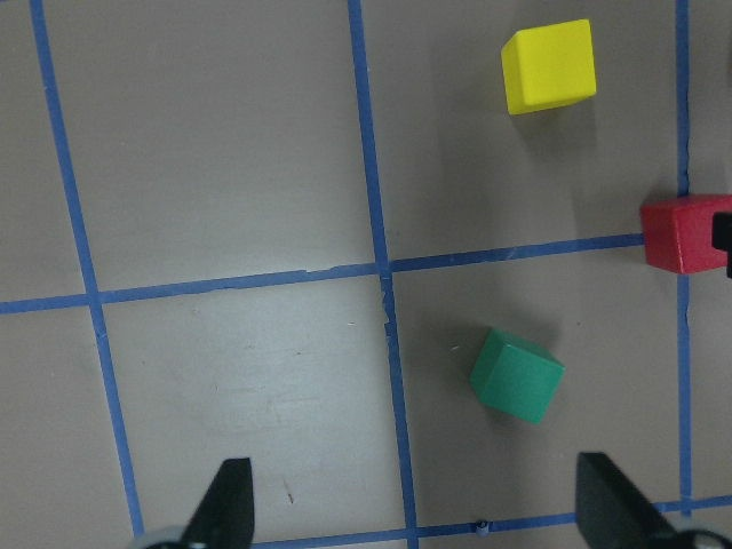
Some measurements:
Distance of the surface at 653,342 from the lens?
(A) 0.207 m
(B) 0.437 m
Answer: (B) 0.437 m
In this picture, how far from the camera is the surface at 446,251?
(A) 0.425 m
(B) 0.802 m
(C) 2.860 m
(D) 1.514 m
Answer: (A) 0.425 m
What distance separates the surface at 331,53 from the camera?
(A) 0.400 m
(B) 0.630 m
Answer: (A) 0.400 m
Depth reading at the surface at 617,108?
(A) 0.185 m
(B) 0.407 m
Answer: (B) 0.407 m
